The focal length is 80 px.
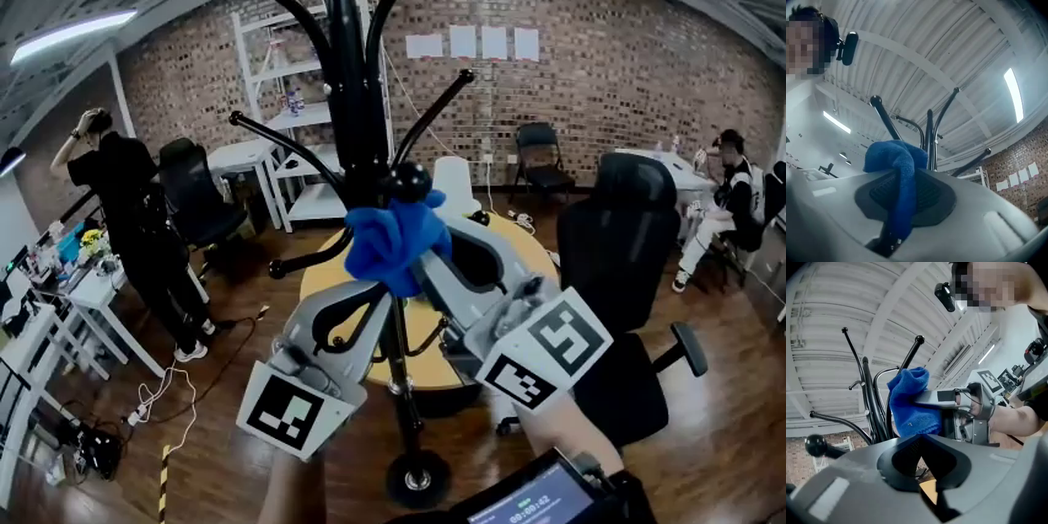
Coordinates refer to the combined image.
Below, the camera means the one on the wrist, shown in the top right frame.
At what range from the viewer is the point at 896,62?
109.2 cm

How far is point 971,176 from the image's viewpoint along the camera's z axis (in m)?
1.57

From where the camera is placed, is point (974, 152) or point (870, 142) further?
point (870, 142)

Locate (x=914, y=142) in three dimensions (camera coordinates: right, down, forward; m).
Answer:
(-0.064, 0.349, 2.222)

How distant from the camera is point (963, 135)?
2228 mm

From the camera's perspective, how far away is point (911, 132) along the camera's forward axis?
2248 mm

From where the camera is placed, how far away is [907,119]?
2.04 m

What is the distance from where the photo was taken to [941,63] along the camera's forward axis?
105.0 centimetres

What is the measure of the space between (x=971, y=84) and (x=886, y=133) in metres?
2.75

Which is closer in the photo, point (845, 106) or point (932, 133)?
point (932, 133)

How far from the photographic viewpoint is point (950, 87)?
3.669 ft

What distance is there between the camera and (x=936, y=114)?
1834mm

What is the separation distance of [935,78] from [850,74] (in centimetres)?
193.6

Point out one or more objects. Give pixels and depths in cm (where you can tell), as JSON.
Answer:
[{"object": "pole", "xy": [929, 137], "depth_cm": 25.6}, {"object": "blue cloth", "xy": [896, 158]}]

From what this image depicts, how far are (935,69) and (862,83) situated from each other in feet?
5.37

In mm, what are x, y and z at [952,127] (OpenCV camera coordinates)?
(974, -102, 2045)

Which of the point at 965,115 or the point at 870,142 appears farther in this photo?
the point at 870,142

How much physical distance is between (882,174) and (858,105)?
226.4 cm
